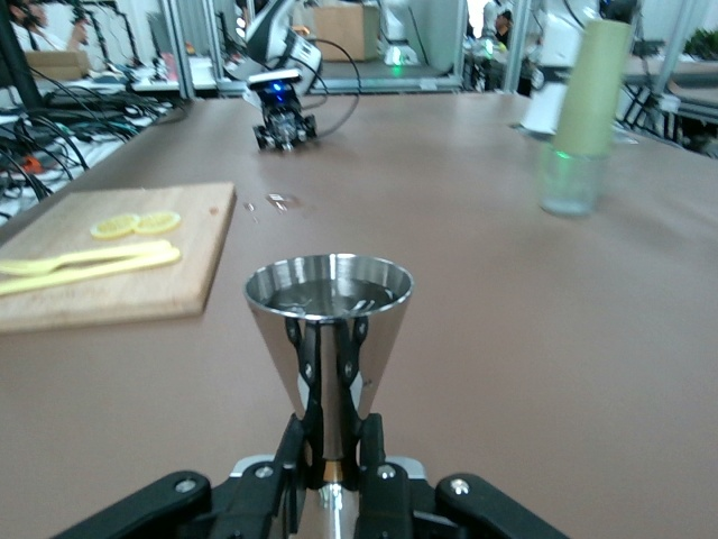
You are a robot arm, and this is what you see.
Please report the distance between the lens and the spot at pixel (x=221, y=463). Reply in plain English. Seen from the camera, the spot at pixel (x=221, y=463) lies at a depth of 265 millimetres.
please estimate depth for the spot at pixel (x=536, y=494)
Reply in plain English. The distance from the camera to the spot at pixel (x=536, y=494) comes out to 245 millimetres.
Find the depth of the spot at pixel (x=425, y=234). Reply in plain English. By my estimate, the spot at pixel (x=425, y=234) is 551 millimetres from the camera.
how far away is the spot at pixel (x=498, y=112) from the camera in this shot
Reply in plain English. The camera sees the spot at pixel (x=498, y=112) at a depth of 1295 millimetres.
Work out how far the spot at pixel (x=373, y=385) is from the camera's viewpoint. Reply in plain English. Looking through the camera, the spot at pixel (x=373, y=385) is about 121 millimetres away.
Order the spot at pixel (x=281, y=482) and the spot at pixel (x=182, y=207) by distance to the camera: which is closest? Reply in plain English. Of the spot at pixel (x=281, y=482) and the spot at pixel (x=182, y=207), nearest the camera position is the spot at pixel (x=281, y=482).
